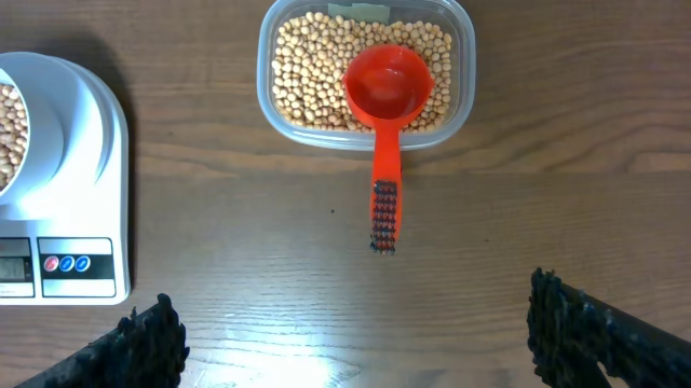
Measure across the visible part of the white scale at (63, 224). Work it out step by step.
Physical size: about 21.5 cm
Edge pixels: (65, 60), (65, 304)
Size in pixels = 304 - 60 = 244 px
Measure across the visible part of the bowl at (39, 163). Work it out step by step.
Physical size: about 9.3 cm
Edge pixels: (31, 75), (31, 189)
Size in pixels = 189 - 75 = 114 px
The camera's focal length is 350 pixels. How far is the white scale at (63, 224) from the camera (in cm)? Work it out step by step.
Depth = focal length * physical size / size in pixels = 350 * 21.5 / 244 = 30.8 cm
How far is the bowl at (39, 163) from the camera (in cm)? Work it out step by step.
Depth = focal length * physical size / size in pixels = 350 * 9.3 / 114 = 28.6 cm
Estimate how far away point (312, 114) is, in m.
0.268
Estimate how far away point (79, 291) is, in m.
0.312
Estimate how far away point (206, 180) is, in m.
0.328
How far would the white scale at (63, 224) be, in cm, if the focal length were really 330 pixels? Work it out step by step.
Depth = focal length * physical size / size in pixels = 330 * 21.5 / 244 = 29.1 cm
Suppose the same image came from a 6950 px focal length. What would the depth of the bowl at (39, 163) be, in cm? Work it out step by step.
Depth = focal length * physical size / size in pixels = 6950 * 9.3 / 114 = 567.0 cm
